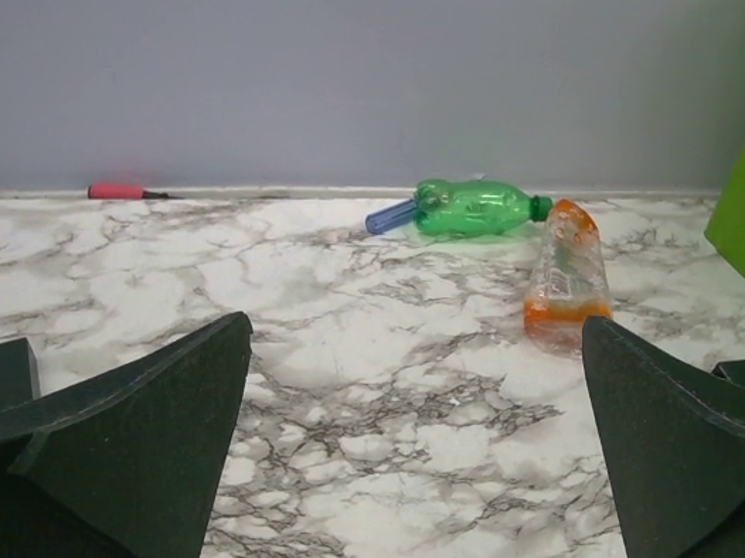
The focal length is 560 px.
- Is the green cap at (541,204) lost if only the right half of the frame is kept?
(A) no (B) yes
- (A) no
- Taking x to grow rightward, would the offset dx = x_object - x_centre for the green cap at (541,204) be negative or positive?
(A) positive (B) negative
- (A) positive
